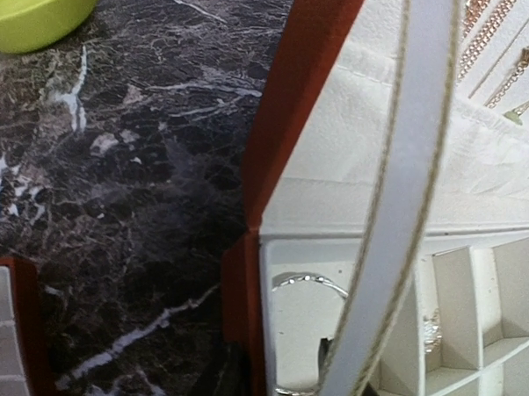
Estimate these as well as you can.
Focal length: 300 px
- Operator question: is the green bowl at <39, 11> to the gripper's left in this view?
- Yes.
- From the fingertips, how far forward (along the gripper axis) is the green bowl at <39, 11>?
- 7.7 cm.
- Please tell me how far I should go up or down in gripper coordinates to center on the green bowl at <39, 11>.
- 13.4 cm up.
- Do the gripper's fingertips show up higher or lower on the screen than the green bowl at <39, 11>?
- Lower.
